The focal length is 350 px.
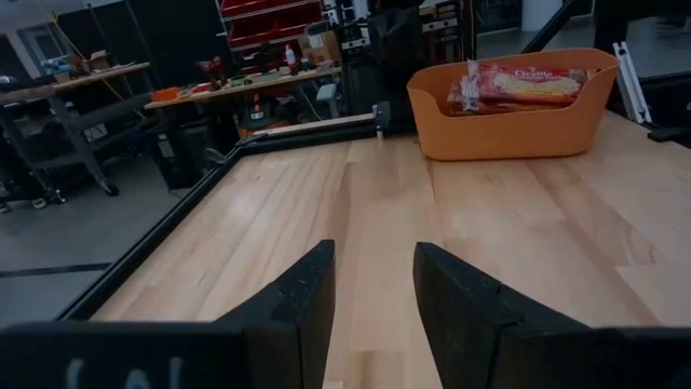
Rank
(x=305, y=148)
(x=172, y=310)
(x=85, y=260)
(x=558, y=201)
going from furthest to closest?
(x=85, y=260) → (x=305, y=148) → (x=558, y=201) → (x=172, y=310)

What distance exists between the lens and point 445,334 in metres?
0.081

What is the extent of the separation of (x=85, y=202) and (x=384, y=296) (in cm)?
396.8

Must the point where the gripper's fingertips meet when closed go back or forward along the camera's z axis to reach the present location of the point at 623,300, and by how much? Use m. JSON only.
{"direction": "forward", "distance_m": 0.160}

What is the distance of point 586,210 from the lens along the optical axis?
38.0 centimetres

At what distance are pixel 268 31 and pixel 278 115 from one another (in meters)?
1.125

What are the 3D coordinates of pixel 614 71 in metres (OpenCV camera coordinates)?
(0.339, -0.160, 0.439)

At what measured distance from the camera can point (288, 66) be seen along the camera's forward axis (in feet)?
10.333

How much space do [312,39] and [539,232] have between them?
2996mm

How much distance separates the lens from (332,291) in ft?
0.311

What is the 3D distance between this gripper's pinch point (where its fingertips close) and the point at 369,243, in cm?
29.7

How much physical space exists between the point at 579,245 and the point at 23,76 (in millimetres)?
5057

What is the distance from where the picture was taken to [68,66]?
3792 millimetres

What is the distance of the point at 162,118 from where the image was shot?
10.154ft

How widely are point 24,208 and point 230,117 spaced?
2.424m

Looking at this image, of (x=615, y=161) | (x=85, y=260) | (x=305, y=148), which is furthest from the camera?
(x=85, y=260)

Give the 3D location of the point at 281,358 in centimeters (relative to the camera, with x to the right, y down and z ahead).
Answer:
(-0.9, 2.2, 4.8)

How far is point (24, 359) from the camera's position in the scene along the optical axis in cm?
3.4

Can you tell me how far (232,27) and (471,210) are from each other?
12.949 ft

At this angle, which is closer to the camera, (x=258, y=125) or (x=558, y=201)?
(x=558, y=201)

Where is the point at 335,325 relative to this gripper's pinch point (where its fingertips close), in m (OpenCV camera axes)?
(-0.021, 0.091, 0.191)

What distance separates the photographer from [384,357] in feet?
0.867

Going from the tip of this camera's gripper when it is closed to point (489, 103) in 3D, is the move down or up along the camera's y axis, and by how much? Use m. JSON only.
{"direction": "up", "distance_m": 0.153}

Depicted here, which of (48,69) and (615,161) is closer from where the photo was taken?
(615,161)

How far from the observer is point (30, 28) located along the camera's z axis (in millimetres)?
3675

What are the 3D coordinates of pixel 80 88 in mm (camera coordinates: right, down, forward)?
(-2780, -1136, 3589)
